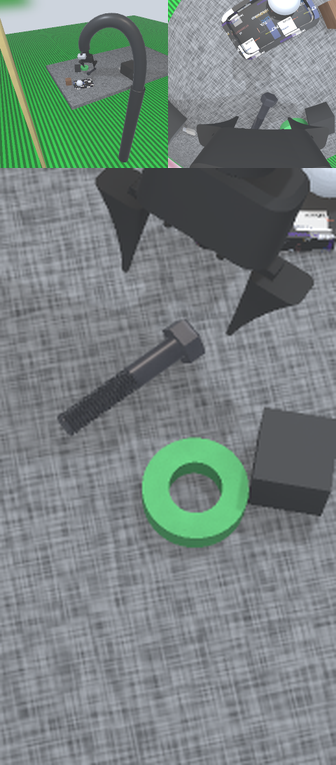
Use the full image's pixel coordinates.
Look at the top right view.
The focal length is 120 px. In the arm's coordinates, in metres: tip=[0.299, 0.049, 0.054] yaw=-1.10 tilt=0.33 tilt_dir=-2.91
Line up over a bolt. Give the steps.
Bolt: pixel (267, 103)
Spot straight below the gripper: (265, 103)
Gap right in the image ≈ 0.004 m
Gap up in the image ≈ 0.002 m
Image right, in the arm's axes = (cos(yaw), sin(yaw)) = (cos(-1.10), sin(-1.10)) = (0.454, -0.891)
Image up, in the arm's axes = (-sin(yaw), cos(yaw)) = (0.891, 0.454)
Move = gap right × image right + gap up × image up = 0.004 × (0.454, -0.891) + 0.002 × (0.891, 0.454) = (0.004, -0.003) m
New position = tip + move = (0.299, 0.049) + (0.004, -0.003) = (0.303, 0.046) m
Length of the move = √(0.004² + (-0.003)²) = 0.005 m
Lined up to begin with (within 0.02 m)? 0.005 < 0.02, so yes
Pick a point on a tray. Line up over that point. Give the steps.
Tray: pixel (265, 24)
Spot straight below the gripper: (265, 103)
Gap right in the image ≈ -0.004 m
Gap up in the image ≈ 0.123 m
Image right, in the arm's axes = (cos(yaw), sin(yaw)) = (cos(-1.10), sin(-1.10)) = (0.454, -0.891)
Image up, in the arm's axes = (-sin(yaw), cos(yaw)) = (0.891, 0.454)
Move = gap right × image right + gap up × image up = -0.004 × (0.454, -0.891) + 0.123 × (0.891, 0.454) = (0.108, 0.059) m
New position = tip + move = (0.299, 0.049) + (0.108, 0.059) = (0.407, 0.108) m
Length of the move = √(0.108² + 0.059²) = 0.123 m
Lined up to begin with (within 0.02 m)? 0.123 ≥ 0.02, so no
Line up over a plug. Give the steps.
Plug: pixel (190, 131)
Spot straight below the gripper: (265, 103)
Gap right in the image ≈ -0.211 m
Gap up in the image ≈ -0.134 m
Image right, in the arm's axes = (cos(yaw), sin(yaw)) = (cos(-1.10), sin(-1.10)) = (0.454, -0.891)
Image up, in the arm's axes = (-sin(yaw), cos(yaw)) = (0.891, 0.454)
Move = gap right × image right + gap up × image up = -0.211 × (0.454, -0.891) + (-0.134) × (0.891, 0.454) = (-0.215, 0.127) m
New position = tip + move = (0.299, 0.049) + (-0.215, 0.127) = (0.084, 0.176) m
Length of the move = √((-0.215)² + 0.127²) = 0.250 m
Lined up to begin with (within 0.02 m)? 0.250 ≥ 0.02, so no
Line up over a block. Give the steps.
Block: pixel (321, 116)
Spot straight below the gripper: (265, 103)
Gap right in the image ≈ 0.097 m
Gap up in the image ≈ -0.015 m
Image right, in the arm's axes = (cos(yaw), sin(yaw)) = (cos(-1.10), sin(-1.10)) = (0.454, -0.891)
Image up, in the arm's axes = (-sin(yaw), cos(yaw)) = (0.891, 0.454)
Move = gap right × image right + gap up × image up = 0.097 × (0.454, -0.891) + (-0.015) × (0.891, 0.454) = (0.031, -0.093) m
New position = tip + move = (0.299, 0.049) + (0.031, -0.093) = (0.330, -0.044) m
Length of the move = √(0.031² + (-0.093)²) = 0.098 m
Lined up to begin with (within 0.02 m)? 0.098 ≥ 0.02, so no
